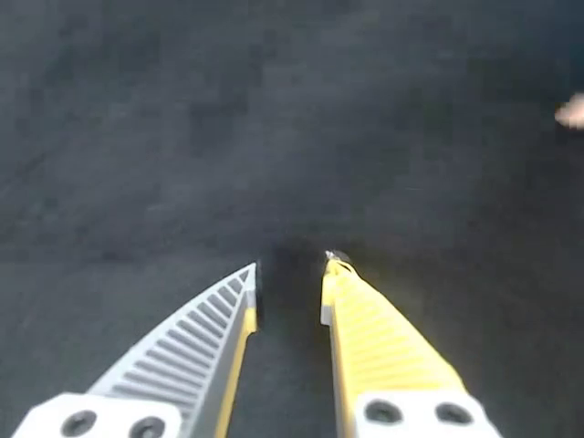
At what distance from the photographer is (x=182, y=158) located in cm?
12.2

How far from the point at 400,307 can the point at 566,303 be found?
0.176ft

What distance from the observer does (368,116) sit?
11.8 centimetres

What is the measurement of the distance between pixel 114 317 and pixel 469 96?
0.13 meters

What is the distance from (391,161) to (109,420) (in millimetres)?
94

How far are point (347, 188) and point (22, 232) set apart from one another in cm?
10.0

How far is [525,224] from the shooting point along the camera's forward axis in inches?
5.02

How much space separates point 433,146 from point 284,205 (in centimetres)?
4.7

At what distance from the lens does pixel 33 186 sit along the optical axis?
124 mm

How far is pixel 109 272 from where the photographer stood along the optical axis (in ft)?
0.43

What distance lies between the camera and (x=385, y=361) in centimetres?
8.7

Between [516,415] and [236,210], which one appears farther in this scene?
[516,415]

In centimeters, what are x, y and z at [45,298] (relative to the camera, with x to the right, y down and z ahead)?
(-7.7, 2.8, 13.5)

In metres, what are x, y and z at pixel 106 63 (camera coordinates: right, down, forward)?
(-0.048, -0.041, 0.115)

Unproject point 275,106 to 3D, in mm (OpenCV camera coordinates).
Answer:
(-2, -30, 118)

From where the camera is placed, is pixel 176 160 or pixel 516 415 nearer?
pixel 176 160

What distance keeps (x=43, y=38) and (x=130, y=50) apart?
0.93 inches

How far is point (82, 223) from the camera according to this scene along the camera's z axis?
0.13 m

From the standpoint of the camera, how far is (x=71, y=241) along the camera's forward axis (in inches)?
5.10

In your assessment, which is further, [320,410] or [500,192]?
[320,410]

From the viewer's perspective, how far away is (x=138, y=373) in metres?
0.08
